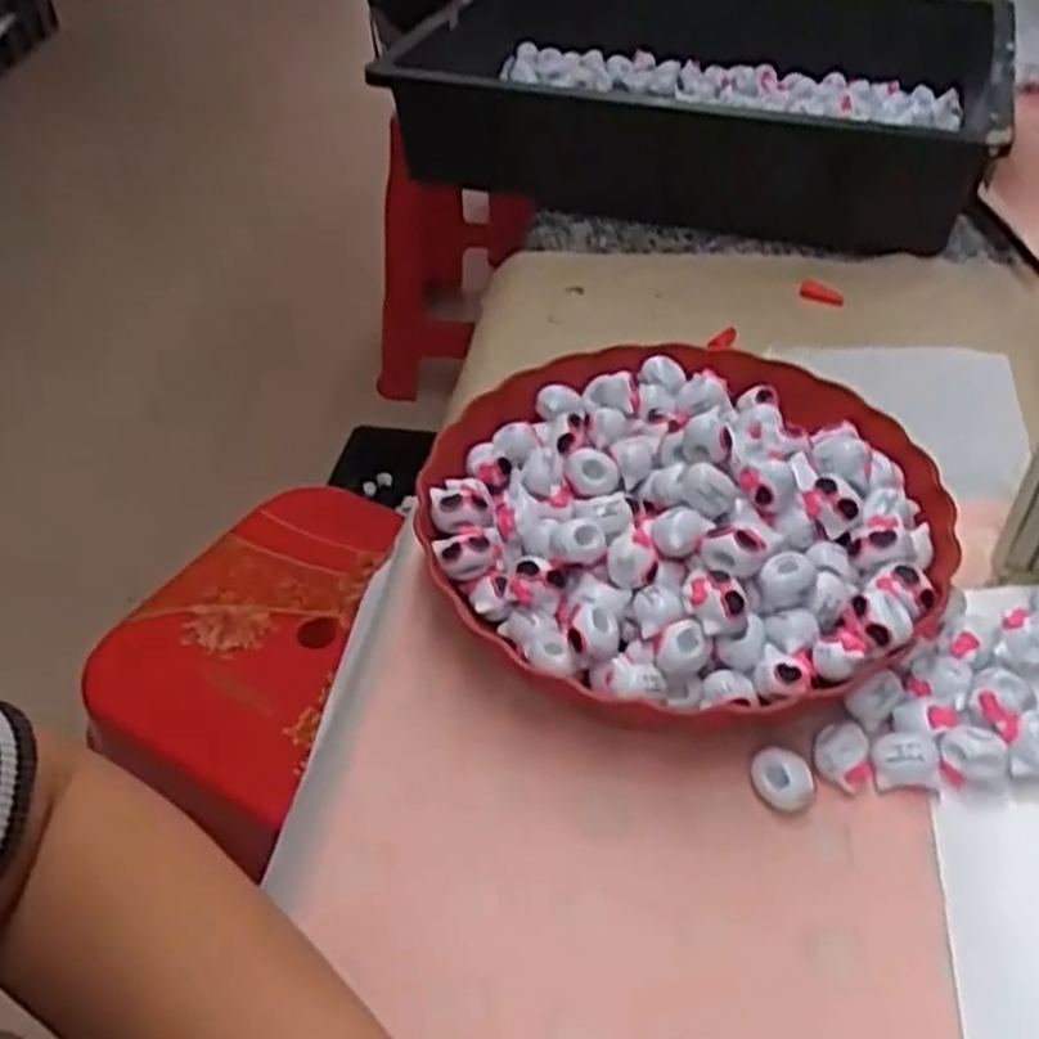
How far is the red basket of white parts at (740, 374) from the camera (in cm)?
49.0
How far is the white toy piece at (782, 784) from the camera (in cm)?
40.6
